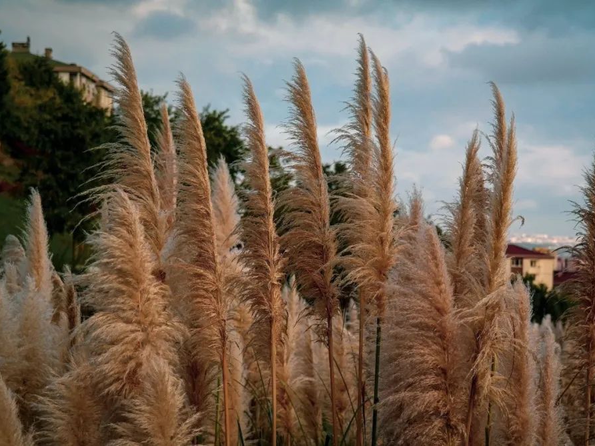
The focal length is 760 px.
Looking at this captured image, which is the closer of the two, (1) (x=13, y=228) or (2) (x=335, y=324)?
(2) (x=335, y=324)

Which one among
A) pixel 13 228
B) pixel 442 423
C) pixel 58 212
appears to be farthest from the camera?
pixel 13 228

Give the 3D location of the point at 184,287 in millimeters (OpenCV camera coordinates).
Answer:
(-670, 380, 4488)

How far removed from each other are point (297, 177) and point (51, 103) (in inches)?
1234

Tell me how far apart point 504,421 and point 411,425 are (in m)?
0.79

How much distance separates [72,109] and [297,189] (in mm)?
26562

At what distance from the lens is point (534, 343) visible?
202 inches

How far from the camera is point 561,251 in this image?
17.5 feet

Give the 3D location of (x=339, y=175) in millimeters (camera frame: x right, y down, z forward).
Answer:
(284, -322, 5060)

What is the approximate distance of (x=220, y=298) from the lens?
4450mm

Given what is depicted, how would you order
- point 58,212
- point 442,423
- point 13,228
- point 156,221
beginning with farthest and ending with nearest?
point 13,228 > point 58,212 > point 156,221 > point 442,423

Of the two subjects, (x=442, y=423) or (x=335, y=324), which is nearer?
(x=442, y=423)

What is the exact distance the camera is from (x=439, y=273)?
3.94 metres

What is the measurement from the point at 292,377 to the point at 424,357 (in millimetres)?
2787

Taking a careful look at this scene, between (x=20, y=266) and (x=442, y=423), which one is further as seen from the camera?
(x=20, y=266)

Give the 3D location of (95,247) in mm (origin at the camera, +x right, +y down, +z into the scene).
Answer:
(-1164, 142, 4360)

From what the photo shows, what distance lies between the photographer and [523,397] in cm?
448

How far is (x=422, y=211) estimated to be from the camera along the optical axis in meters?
4.94

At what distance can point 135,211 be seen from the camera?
4.27 meters

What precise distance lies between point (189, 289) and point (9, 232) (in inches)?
1440

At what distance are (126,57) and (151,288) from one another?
1.46 metres

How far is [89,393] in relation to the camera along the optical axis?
14.0 ft

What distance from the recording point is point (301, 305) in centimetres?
740
